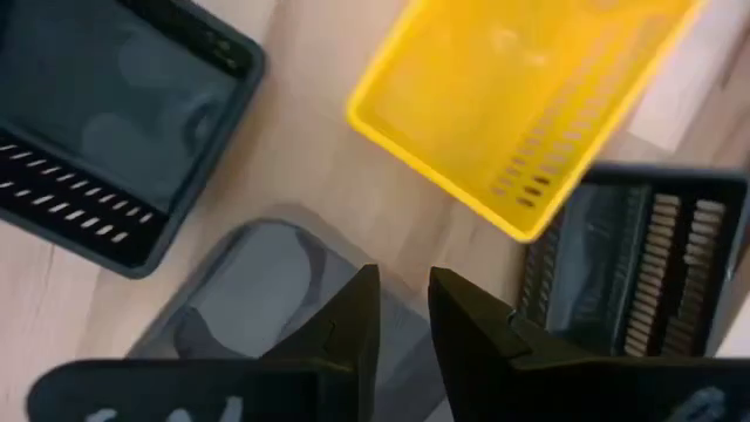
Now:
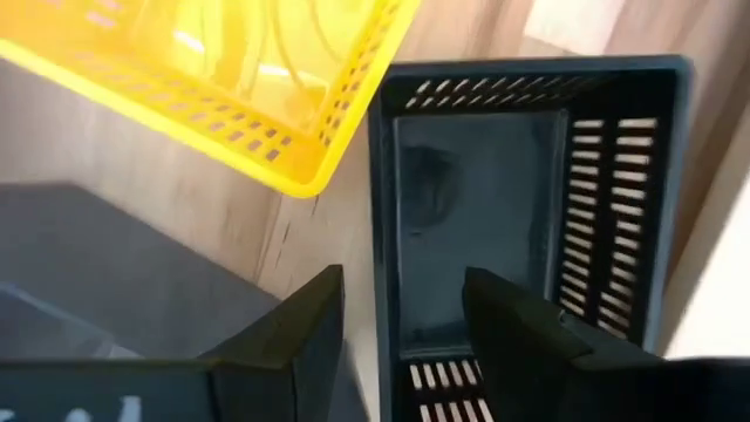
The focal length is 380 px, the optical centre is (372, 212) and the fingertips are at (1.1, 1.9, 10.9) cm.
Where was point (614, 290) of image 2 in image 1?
[681, 316]
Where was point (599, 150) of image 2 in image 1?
[675, 217]
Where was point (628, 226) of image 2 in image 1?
[698, 273]
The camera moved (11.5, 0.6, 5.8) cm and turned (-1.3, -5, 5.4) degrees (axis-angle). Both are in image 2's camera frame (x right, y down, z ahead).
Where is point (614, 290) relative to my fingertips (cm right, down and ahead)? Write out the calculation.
Match in image 1: (681, 316)
Lens distortion: small
Without the rotation = (681, 316) rotated by (1.3, 5, -5.4) degrees = (748, 282)
Disparity in x = 748 − 614 = 134 px
Pixels from centre = 748 − 372 = 376 px
Depth = (focal length × move right − pixels from centre × move ahead) ÷ disparity = (380 × 11.5 − 376 × 5.8) ÷ 134 = (4370 − 2180.8) ÷ 134 = 2189.2 ÷ 134 = 16.3 cm
Right of the camera = (x − centre x) × depth ÷ focal length = (614 − 372) × 16.3 ÷ 380 = 10.4 cm
Down from the camera = (y − centre y) × depth ÷ focal length = (290 − 212) × 16.3 ÷ 380 = 3.3 cm
From the fingertips = (right, down, depth) − fingertips = (10.4, 3.3, 16.3) − (1.1, 1.9, 10.9) = (9.3, 1.4, 5.4) cm
Would closing now pinch that exact spot? no
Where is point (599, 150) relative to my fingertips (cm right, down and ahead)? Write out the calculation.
Match in image 1: (675, 217)
Lens distortion: small
Without the rotation = (675, 217) rotated by (1.3, 5, -5.4) degrees = (732, 176)
Disparity in x = 732 − 599 = 133 px
Pixels from centre = 732 − 372 = 360 px
Depth = (focal length × move right − pixels from centre × move ahead) ÷ disparity = (380 × 11.5 − 360 × 5.8) ÷ 133 = (4370 − 2088) ÷ 133 = 2282 ÷ 133 = 17.2 cm
Right of the camera = (x − centre x) × depth ÷ focal length = (599 − 372) × 17.2 ÷ 380 = 10.3 cm
Down from the camera = (y − centre y) × depth ÷ focal length = (150 − 212) × 17.2 ÷ 380 = -2.8 cm
From the fingertips = (right, down, depth) − fingertips = (10.3, -2.8, 17.2) − (1.1, 1.9, 10.9) = (9.2, -4.7, 6.3) cm
Would closing now pinch that exact spot? no
